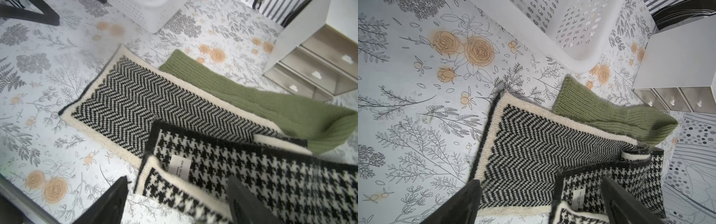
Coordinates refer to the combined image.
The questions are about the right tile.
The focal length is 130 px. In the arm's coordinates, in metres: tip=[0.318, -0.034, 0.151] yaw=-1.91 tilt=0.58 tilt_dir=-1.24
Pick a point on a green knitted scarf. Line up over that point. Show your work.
Green knitted scarf: at (610, 110)
Going straight down, the gripper lands at: (502, 134)
Gap right in the image ≈ 0.280 m
Gap up in the image ≈ 0.024 m
Image right, in the arm's axes = (cos(yaw), sin(yaw)) = (cos(-1.91), sin(-1.91)) = (-0.333, -0.943)
Image up, in the arm's axes = (-sin(yaw), cos(yaw)) = (0.943, -0.333)
Move = gap right · image right + gap up · image up = 0.280 · (-0.333, -0.943) + 0.024 · (0.943, -0.333) = (-0.071, -0.272) m
Target = tip + move = (0.318, -0.034) + (-0.071, -0.272) = (0.247, -0.306) m
Distance to move = √((-0.071)² + (-0.272)²) = 0.281 m
Lined up before moving (within 0.02 m)? 0.281 ≥ 0.02, so no
